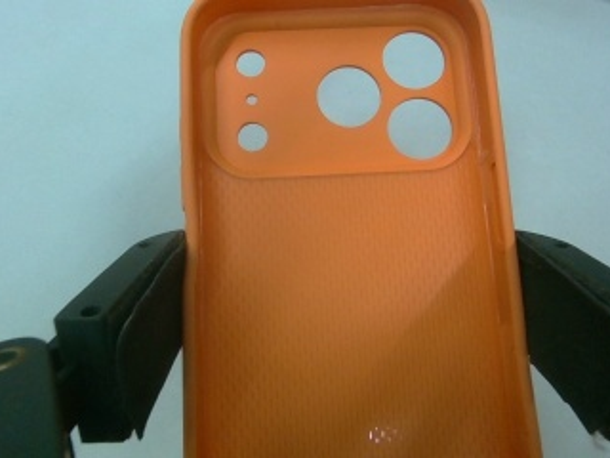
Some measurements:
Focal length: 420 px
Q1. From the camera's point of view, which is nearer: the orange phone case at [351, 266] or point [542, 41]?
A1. The orange phone case at [351, 266].

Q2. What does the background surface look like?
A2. It is a plain, pale bluish-white surface.

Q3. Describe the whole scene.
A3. An orange phone case sits with its inside facing the camera, between two dark gripper fingers. Its camera panel at the top has several round holes, and the back below has a fine texture. Behind it is a plain, pale bluish surface.

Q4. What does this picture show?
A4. It shows an orange phone case with round camera cutouts between the dark fingers of a gripper.

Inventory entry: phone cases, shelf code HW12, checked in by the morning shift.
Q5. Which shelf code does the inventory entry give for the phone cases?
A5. The shelf code is HW12.

